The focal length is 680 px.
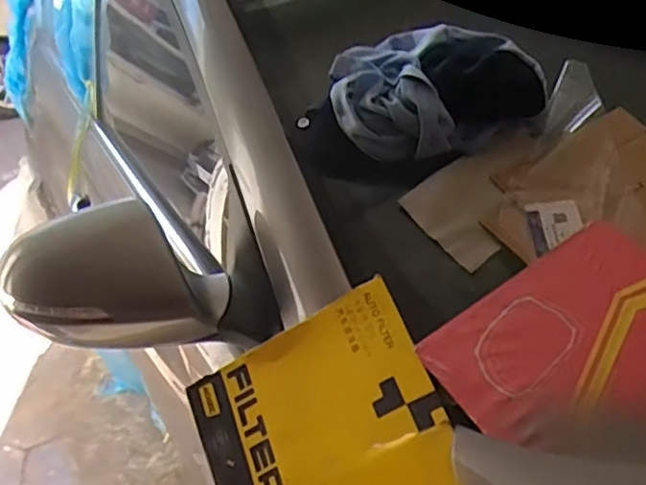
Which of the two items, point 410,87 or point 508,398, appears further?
point 410,87

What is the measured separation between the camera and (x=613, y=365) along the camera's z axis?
0.564 metres

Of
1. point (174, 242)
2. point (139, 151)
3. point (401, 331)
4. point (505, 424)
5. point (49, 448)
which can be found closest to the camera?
point (505, 424)

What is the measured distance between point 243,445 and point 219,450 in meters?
0.025

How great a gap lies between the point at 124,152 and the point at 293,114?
70.8 centimetres

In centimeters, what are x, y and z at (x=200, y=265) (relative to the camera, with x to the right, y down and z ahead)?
(-18.3, 3.4, 101.2)

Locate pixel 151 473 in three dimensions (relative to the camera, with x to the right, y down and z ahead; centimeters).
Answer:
(-50.5, 68.3, 199.9)

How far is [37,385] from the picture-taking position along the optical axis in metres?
2.587

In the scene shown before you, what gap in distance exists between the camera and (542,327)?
590 mm

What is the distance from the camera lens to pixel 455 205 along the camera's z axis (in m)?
0.711

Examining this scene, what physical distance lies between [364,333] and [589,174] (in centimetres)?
27.9

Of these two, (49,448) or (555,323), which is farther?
(49,448)

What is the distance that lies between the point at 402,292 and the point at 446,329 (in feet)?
0.195

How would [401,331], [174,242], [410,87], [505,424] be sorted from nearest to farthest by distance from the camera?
[505,424] < [401,331] < [410,87] < [174,242]

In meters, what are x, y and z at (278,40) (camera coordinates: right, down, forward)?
(-0.058, -0.264, 0.886)

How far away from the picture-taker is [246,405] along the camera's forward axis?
64.9cm

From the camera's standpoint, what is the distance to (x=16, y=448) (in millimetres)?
2223

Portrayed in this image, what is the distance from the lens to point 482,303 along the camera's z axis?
0.612m

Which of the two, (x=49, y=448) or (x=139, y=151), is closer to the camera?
(x=139, y=151)

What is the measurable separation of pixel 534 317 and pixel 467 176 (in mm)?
193

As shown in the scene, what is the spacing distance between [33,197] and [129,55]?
745 mm

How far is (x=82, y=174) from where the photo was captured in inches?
58.70

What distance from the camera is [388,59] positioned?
75.1 cm
